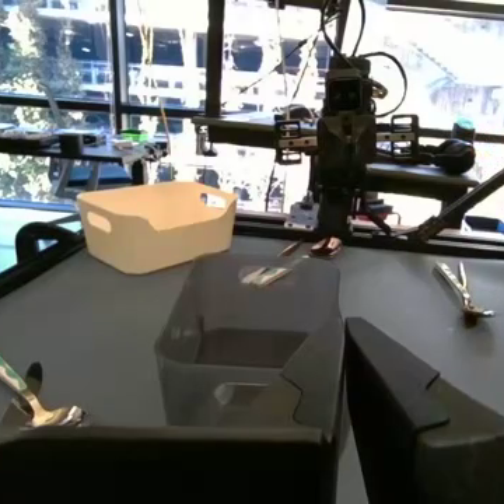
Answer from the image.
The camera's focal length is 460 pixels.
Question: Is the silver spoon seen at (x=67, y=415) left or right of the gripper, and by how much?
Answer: 174 millimeters to the left

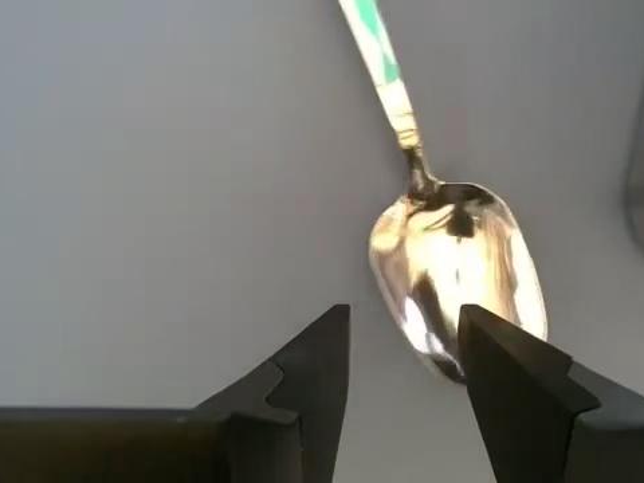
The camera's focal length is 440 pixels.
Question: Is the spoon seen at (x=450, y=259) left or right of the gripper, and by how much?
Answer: 12 millimeters to the right

